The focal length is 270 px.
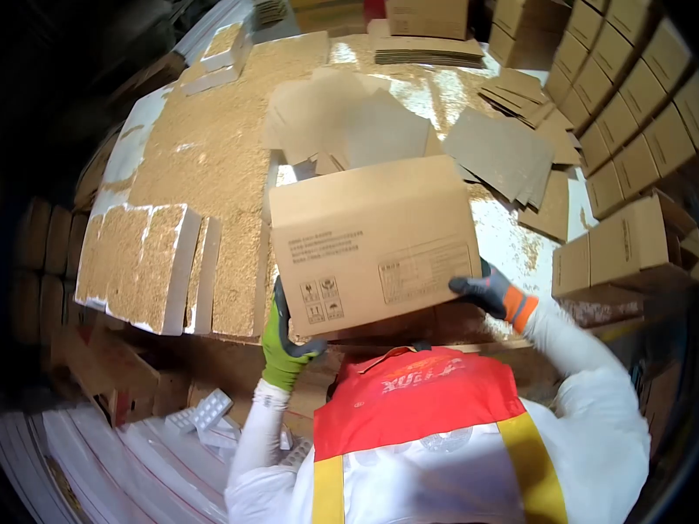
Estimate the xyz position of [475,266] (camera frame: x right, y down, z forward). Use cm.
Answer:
(19.9, 0.7, 38.9)

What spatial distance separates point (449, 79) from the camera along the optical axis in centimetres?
78.3

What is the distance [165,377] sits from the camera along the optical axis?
1.172 metres

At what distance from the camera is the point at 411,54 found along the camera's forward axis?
2.555 ft

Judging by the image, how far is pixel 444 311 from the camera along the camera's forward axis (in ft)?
1.912

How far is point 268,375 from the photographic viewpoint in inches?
15.55

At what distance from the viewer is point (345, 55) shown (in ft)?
2.867

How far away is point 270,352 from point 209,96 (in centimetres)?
99.0

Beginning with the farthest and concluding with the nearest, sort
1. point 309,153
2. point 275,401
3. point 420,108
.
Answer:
point 420,108, point 309,153, point 275,401

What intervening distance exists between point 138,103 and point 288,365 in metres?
1.794

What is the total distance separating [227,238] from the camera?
2.083 ft

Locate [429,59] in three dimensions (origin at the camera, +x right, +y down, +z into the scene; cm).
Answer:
(32.4, -77.5, 78.5)

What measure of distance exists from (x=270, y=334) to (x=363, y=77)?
0.713 metres

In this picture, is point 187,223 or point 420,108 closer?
point 187,223

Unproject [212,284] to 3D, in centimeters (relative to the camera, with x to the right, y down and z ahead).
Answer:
(-34.0, 5.7, 60.5)

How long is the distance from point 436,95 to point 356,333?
80.8cm

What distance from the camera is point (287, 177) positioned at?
744 mm

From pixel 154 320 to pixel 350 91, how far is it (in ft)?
2.485

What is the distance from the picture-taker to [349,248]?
0.371 m

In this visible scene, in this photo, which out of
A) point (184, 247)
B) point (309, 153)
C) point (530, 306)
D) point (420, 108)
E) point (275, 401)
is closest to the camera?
point (530, 306)

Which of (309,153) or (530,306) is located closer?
(530,306)

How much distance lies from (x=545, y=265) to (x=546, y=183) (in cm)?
23.9

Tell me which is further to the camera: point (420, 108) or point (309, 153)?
point (420, 108)
